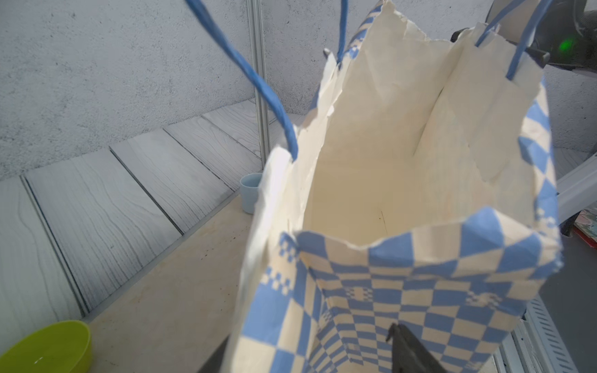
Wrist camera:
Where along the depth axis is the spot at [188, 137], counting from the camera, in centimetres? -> 61.7 centimetres.
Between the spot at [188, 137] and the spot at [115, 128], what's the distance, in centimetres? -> 16.0 centimetres.
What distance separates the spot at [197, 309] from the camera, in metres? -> 0.428 metres.
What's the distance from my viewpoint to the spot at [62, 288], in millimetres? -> 389 millimetres.
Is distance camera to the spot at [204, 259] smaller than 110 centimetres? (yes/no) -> Yes.
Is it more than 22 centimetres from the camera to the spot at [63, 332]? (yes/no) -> Yes.
